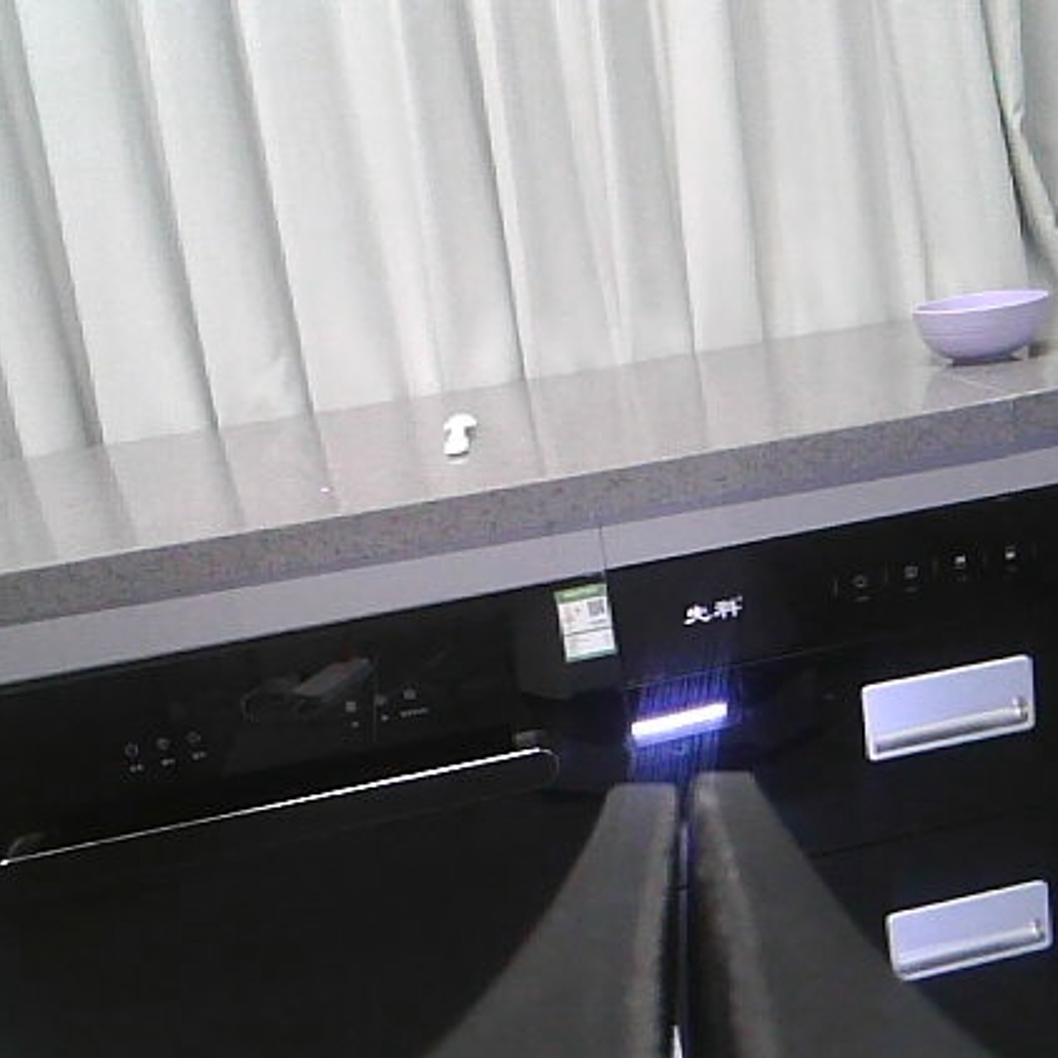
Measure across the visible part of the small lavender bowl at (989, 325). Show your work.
Real span ≈ 11.9 cm
Opposite edges: (920, 334), (1045, 318)
Apparent span = √((1045 − 920)² + (334 − 318)²) = 126 px
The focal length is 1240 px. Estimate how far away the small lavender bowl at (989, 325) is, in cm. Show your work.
Depth = focal length × real span / apparent span = 1240 × 11.9 / 126 = 117.1 cm
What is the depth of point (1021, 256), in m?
1.696
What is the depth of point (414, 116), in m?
1.509
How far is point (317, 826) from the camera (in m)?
1.041
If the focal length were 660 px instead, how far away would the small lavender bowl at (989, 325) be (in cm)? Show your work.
Depth = focal length × real span / apparent span = 660 × 11.9 / 126 = 62.3 cm
